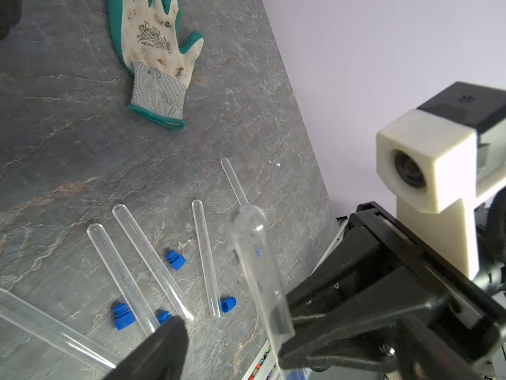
Seen from the gripper's frame, the fingertips reach the glove at (x=143, y=11) by moving 7.3 in left, 5.9 in up and 12.3 in forward.
Along the gripper's pointing direction, the slanted tube at (x=157, y=267) lies ahead of the fingertips by 5.6 in.
The side of the gripper that the slanted tube at (x=157, y=267) is on is the left.
